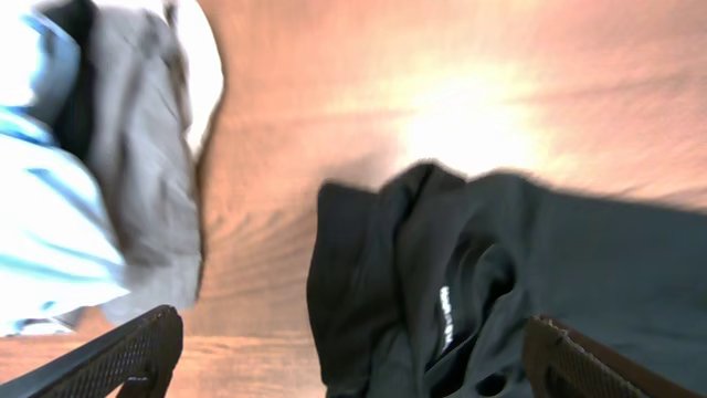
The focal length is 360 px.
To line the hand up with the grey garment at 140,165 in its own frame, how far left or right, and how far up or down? Left: 17.0 centimetres / down: 2.8 centimetres.
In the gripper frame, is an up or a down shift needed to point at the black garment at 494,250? Down.
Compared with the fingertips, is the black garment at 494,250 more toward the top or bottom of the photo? Top.
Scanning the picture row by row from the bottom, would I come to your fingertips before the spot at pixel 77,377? No.
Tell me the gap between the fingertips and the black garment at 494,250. 25.5 centimetres.
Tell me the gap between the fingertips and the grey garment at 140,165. 26.2 centimetres.
